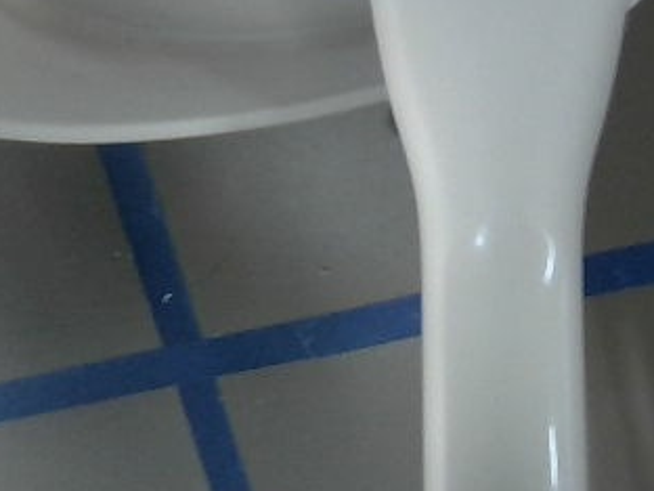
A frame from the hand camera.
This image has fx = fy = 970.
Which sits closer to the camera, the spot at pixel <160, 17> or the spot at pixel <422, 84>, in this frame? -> the spot at pixel <422, 84>
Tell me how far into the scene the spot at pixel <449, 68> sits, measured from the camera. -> about 0.131 m
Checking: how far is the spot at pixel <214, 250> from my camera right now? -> about 0.226 m
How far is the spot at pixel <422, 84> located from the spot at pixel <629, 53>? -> about 0.084 m
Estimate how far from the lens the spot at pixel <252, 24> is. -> about 0.196 m
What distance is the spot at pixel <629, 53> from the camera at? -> about 0.199 m
